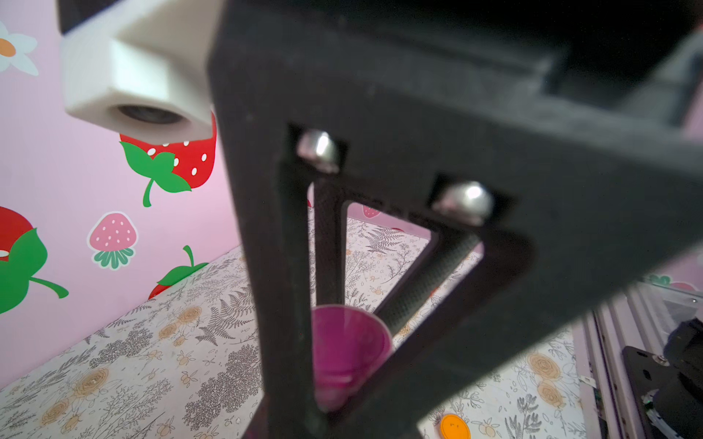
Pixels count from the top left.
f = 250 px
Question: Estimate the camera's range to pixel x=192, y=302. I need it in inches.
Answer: 19.2 in

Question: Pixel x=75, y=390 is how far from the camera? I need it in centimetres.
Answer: 35.3 cm

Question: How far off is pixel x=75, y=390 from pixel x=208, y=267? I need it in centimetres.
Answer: 26.9 cm

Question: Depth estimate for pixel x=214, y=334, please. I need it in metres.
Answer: 0.419 m

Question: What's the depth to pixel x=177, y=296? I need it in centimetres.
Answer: 50.6 cm

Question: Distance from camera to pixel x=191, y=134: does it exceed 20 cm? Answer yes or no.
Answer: no

